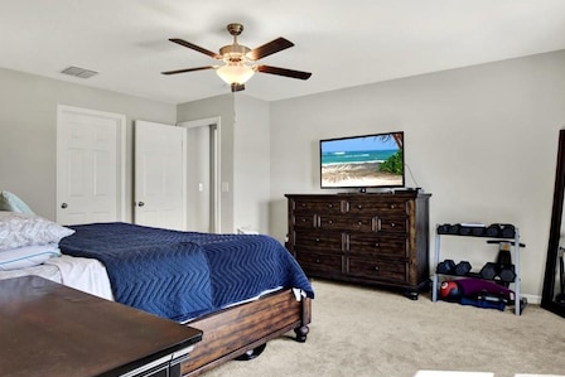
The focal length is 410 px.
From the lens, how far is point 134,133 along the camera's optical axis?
5.11m

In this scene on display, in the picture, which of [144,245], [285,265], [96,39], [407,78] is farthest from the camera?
[407,78]

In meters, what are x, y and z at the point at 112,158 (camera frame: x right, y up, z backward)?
(-2.10, 0.37, -4.90)

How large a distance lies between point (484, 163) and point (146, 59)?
3.53m

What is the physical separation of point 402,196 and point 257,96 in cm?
243

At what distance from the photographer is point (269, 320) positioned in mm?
2589

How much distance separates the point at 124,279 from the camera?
1887 mm

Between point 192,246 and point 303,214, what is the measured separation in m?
2.67

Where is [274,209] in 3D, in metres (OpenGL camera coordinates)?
(-0.13, -0.30, -5.73)

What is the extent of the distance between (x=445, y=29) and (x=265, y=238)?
2.23m

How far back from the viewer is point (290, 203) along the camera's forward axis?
491 cm

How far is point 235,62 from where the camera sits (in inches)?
123

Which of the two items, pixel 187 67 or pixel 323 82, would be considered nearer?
pixel 187 67

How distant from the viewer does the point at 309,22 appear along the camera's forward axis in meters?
3.12

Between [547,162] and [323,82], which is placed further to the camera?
[323,82]

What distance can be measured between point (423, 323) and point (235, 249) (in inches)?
71.9

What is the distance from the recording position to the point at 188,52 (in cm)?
368

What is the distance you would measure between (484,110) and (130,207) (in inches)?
165

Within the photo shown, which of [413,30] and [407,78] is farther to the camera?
[407,78]

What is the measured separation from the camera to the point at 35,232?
1946mm

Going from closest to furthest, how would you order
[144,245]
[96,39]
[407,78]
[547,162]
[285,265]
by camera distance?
[144,245]
[285,265]
[96,39]
[547,162]
[407,78]

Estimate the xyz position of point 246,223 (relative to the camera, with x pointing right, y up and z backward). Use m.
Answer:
(-0.49, -0.47, -5.35)

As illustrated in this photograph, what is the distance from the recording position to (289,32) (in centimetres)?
330
